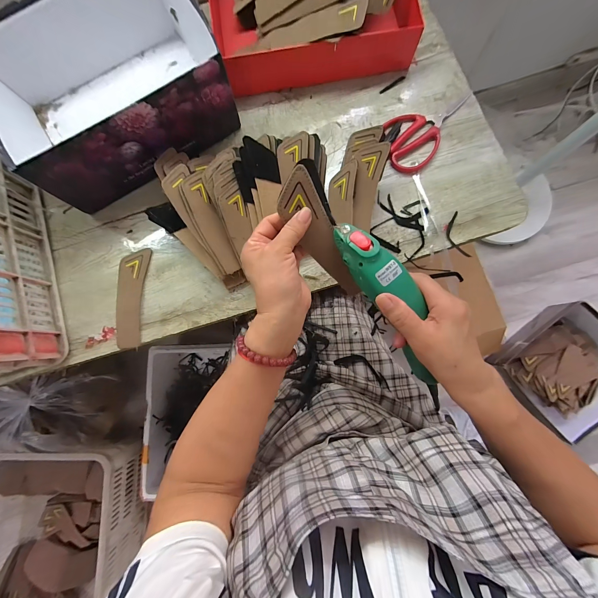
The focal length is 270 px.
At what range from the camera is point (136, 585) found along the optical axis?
0.169 meters

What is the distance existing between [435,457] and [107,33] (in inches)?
31.58

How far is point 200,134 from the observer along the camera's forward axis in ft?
1.430

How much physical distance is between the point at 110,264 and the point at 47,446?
0.586 meters

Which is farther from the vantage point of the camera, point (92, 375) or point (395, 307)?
point (92, 375)

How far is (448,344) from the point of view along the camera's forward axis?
0.786ft

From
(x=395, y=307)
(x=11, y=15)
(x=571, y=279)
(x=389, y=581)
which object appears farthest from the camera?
(x=571, y=279)

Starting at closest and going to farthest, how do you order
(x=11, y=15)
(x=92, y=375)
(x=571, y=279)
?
(x=11, y=15)
(x=92, y=375)
(x=571, y=279)

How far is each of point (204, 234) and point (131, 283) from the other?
0.150 meters

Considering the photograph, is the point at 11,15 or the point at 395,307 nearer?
the point at 395,307

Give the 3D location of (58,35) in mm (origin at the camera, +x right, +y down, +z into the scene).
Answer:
(-403, -442, 447)

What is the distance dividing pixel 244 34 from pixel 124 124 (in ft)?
1.114

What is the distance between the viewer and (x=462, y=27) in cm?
78.4

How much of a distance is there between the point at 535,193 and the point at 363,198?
0.895 meters

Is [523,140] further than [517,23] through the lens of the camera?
Yes

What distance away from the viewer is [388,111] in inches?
18.38

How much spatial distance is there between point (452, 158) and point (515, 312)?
75.1cm

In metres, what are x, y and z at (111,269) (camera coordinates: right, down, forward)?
(-0.305, -0.049, 0.434)

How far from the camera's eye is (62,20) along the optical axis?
0.438 metres

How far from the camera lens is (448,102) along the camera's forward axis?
1.511 feet

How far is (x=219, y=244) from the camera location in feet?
1.294

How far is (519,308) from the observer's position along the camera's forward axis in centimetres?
93.1

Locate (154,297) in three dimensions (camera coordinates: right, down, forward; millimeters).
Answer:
(-228, -2, 421)
